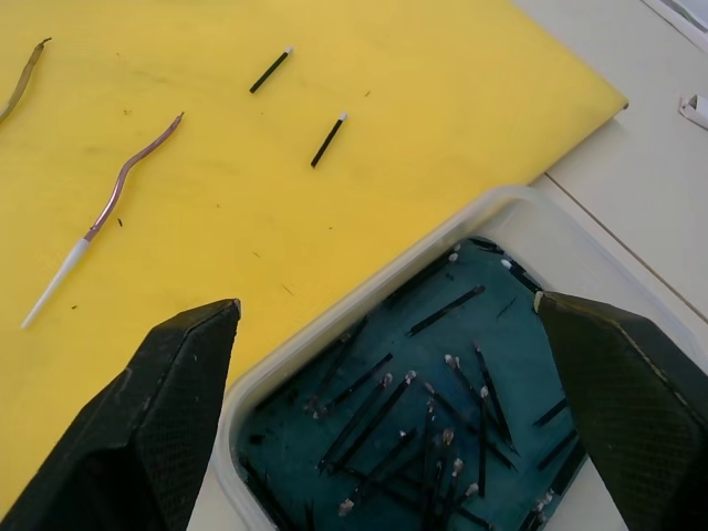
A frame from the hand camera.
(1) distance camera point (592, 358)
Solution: 8.0 centimeters
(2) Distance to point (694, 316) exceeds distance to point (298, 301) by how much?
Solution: 9.0 centimeters
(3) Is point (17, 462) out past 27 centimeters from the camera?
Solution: No
